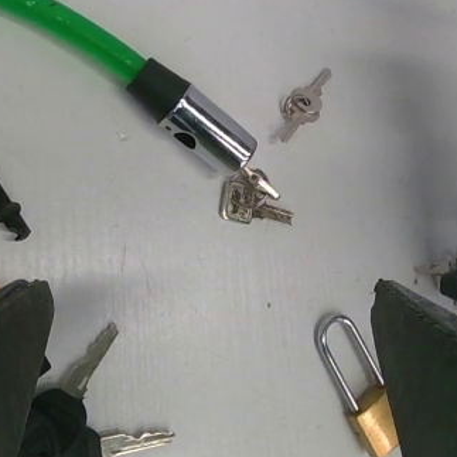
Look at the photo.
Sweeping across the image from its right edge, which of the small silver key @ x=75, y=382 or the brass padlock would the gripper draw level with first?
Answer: the brass padlock
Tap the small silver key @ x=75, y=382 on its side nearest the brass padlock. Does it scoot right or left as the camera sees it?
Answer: left
